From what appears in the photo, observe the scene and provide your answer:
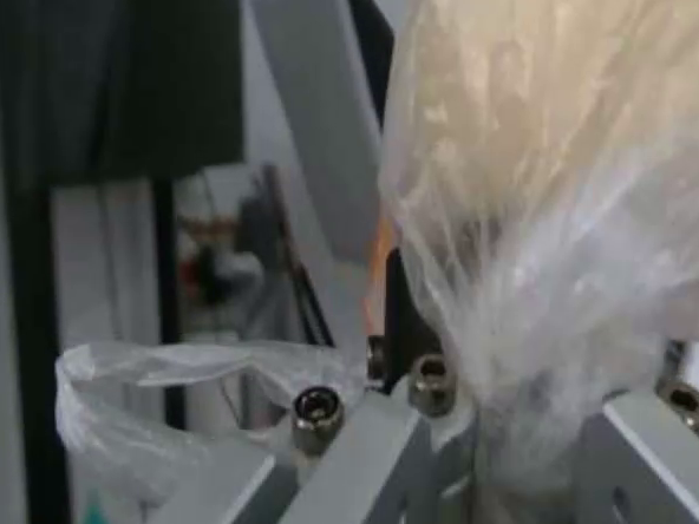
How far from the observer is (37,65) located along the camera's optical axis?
0.642 m

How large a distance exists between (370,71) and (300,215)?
1.356m

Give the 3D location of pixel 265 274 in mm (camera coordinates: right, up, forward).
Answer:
(-309, -33, 2207)

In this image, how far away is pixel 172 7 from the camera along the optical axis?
3.111 feet

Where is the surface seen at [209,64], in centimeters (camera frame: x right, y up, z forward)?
(-26.6, 28.7, 112.8)

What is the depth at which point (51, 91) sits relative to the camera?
0.647 m

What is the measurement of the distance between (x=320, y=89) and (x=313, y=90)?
0.030m

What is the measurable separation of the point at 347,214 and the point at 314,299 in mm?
886

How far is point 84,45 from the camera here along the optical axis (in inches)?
27.98

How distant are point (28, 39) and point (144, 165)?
225mm

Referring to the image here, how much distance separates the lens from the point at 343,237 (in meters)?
1.865

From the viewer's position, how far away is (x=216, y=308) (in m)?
1.844

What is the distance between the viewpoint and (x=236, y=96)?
1.303m

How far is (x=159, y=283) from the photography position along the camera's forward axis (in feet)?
4.302

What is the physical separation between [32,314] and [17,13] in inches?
11.04

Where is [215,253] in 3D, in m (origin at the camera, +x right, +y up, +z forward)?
(-0.464, 0.026, 2.081)

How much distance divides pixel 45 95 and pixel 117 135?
0.136 metres

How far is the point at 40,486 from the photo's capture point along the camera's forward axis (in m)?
0.806
